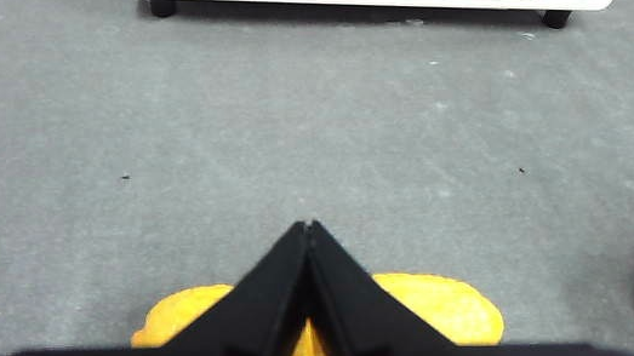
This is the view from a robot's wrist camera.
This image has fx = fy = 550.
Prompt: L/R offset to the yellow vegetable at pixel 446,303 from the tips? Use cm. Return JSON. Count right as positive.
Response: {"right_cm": 4.5}

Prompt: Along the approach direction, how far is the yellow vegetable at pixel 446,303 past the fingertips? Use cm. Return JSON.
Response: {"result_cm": 4.6}

